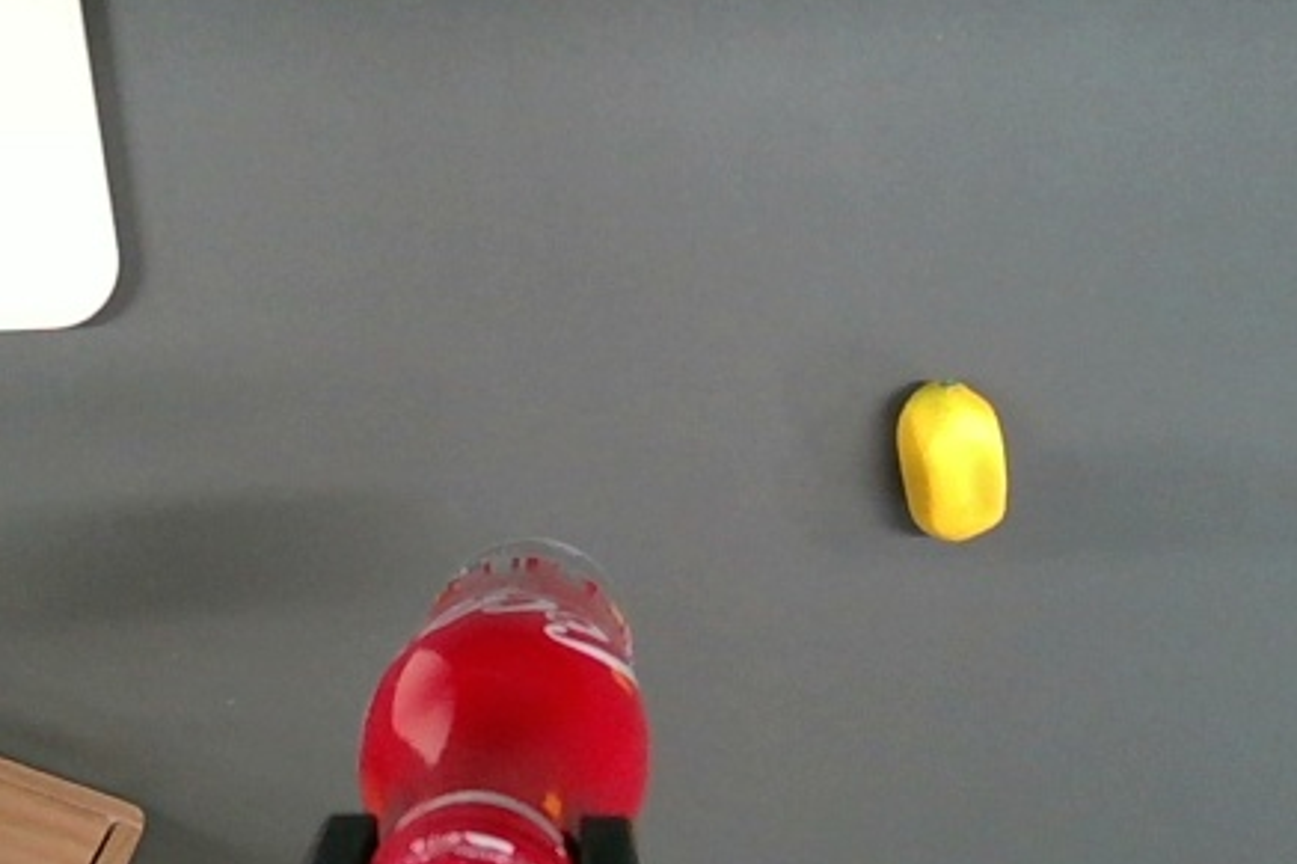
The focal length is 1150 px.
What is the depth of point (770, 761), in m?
0.645
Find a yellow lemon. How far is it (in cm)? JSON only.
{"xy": [951, 449], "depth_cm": 54.0}
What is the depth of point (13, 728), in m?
0.614
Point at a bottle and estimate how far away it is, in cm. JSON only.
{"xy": [503, 731], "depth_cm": 16.9}
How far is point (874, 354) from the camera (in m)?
0.568
